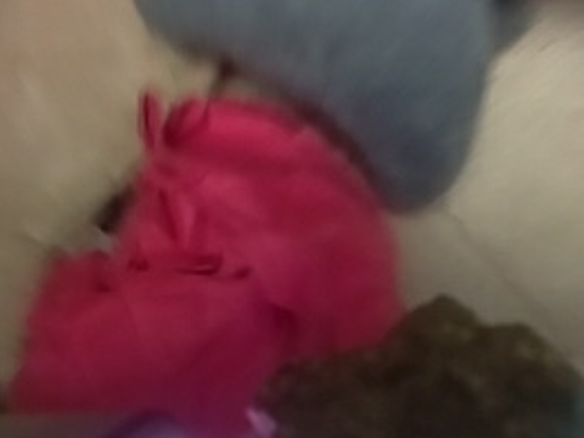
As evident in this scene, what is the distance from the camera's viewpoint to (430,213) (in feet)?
0.403

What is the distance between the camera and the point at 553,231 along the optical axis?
0.120 m

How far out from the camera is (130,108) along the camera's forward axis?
12.7 centimetres

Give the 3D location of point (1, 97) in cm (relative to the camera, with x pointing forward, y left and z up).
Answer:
(13.0, 4.9, 2.0)

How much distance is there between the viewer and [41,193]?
132 millimetres

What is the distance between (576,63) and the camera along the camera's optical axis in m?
0.115

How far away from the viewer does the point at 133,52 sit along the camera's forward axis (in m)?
0.126

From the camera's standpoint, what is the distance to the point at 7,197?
0.435 ft

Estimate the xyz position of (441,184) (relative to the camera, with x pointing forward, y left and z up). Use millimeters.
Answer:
(119, -24, 6)

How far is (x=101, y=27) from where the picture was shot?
126 mm

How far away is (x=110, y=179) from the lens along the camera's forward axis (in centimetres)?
12.9

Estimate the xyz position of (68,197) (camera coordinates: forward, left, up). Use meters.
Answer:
(0.131, 0.038, 0.004)
